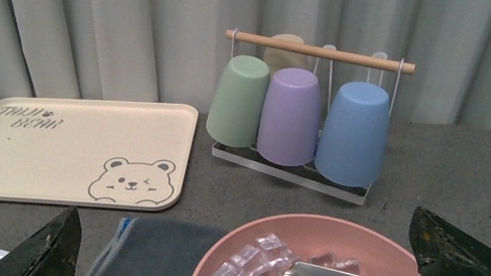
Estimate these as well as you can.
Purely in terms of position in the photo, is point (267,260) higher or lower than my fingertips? lower
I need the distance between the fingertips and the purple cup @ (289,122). 15.3 inches
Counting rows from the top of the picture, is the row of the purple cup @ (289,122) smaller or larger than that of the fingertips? smaller
